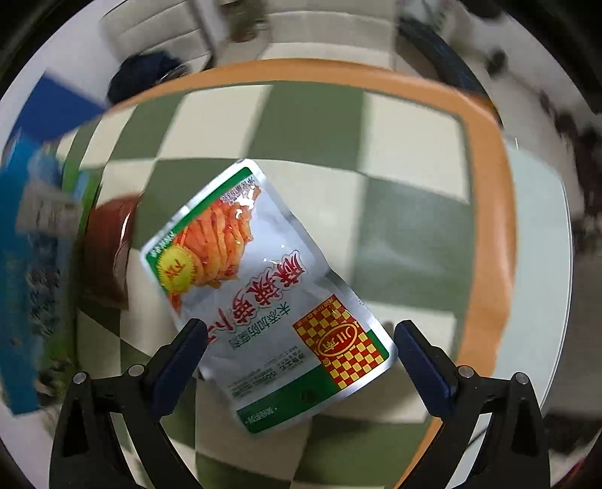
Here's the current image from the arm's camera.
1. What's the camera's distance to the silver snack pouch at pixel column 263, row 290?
About 12.3 cm.
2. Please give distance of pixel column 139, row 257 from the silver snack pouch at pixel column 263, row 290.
About 9.5 cm.
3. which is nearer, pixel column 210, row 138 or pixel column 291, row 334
Pixel column 291, row 334.
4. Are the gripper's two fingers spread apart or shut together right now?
The gripper is open.
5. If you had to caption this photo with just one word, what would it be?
Snacktime
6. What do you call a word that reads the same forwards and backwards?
A palindrome
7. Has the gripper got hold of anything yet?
No, it doesn't appear to be holding anything.
